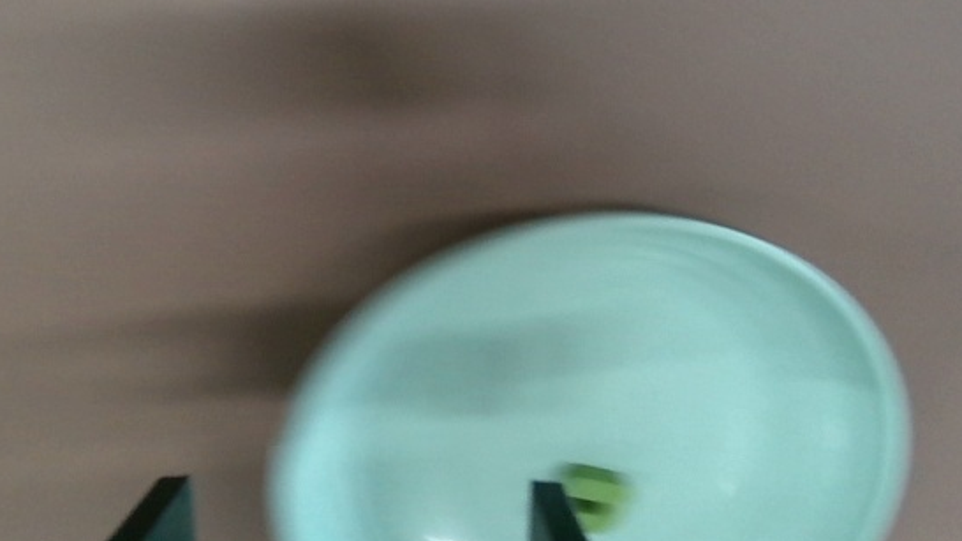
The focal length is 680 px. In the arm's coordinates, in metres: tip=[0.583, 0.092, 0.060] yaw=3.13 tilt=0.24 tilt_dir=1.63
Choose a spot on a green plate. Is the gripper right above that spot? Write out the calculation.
Green plate: pixel (723, 344)
Spot straight below the gripper: (372, 385)
Gap right in the image ≈ 0.112 m
Gap up in the image ≈ 0.009 m
Image right, in the arm's axes = (cos(yaw), sin(yaw)) = (cos(3.13), sin(3.13)) = (-1.000, 0.012)
Image up, in the arm's axes = (-sin(yaw), cos(yaw)) = (-0.012, -1.000)
Move = gap right * image right + gap up * image up = 0.112 * (-1.000, 0.012) + 0.009 * (-0.012, -1.000) = (-0.112, -0.008) m
Target = tip + move = (0.583, 0.092) + (-0.112, -0.008) = (0.471, 0.084) m
Length of the move = sqrt((-0.112)^2 + (-0.008)^2) = 0.112 m
Lined up (within 0.02 m)? 0.112 >= 0.02, so no
